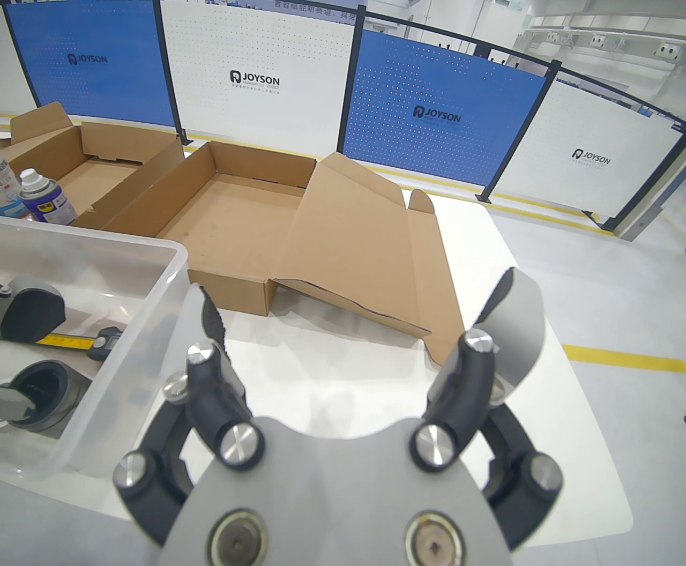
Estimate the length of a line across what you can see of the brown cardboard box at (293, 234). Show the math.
Real span ~ 47.9 cm
Opposite edges: (140, 195), (449, 274)
Span in the image = sqrt((449 - 140)**2 + (274 - 195)**2) = 319 px
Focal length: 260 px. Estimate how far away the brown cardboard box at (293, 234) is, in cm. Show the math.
Distance from the camera = focal length * real span / span in the image = 260 * 47.9 / 319 = 39.0 cm
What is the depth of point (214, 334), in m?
0.094
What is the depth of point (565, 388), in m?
0.311
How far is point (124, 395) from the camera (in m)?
0.183
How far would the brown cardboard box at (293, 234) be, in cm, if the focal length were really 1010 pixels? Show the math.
Distance from the camera = focal length * real span / span in the image = 1010 * 47.9 / 319 = 151.7 cm
